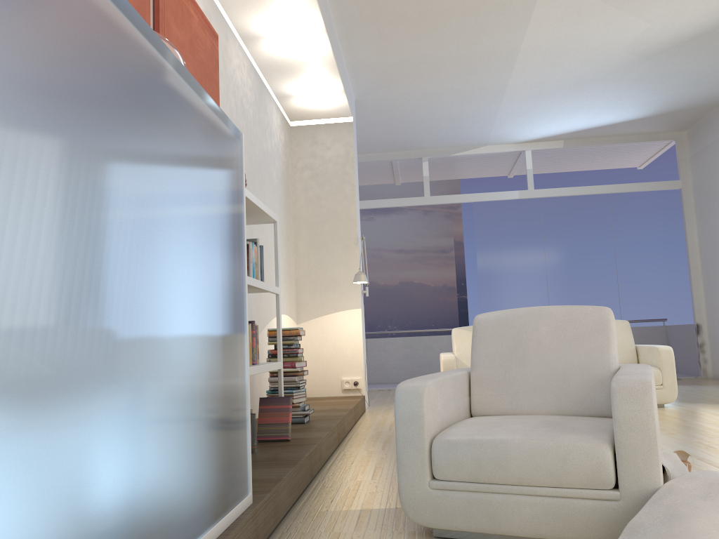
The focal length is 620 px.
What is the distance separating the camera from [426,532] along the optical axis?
2.38 m

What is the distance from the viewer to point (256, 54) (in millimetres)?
5377

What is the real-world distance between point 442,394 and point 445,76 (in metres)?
5.09

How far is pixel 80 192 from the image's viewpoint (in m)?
1.21

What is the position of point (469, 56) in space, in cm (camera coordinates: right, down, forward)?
(112, -218, 637)

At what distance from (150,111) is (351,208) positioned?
5315 mm

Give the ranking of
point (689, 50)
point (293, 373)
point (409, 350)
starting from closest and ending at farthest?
point (293, 373) → point (689, 50) → point (409, 350)

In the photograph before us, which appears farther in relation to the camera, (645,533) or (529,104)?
(529,104)

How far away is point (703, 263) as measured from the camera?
8.80 metres

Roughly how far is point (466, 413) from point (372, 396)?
18.2 feet

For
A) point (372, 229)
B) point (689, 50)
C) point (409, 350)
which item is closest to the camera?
point (689, 50)

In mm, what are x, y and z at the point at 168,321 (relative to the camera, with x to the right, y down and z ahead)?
(-493, 135, 1606)

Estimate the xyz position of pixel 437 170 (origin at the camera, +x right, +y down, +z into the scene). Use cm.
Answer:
(129, -165, 1031)

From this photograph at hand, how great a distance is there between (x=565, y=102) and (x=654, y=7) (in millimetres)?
2206

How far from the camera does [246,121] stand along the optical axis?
201 inches

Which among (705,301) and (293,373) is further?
(705,301)

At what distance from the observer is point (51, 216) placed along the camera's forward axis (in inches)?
43.8

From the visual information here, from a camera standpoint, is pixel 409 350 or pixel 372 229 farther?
pixel 372 229

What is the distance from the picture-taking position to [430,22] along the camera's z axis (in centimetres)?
564

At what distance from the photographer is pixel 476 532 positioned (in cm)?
222

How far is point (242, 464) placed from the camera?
7.17 ft

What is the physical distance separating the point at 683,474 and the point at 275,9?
408 centimetres

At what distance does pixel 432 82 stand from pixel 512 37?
1.18 m
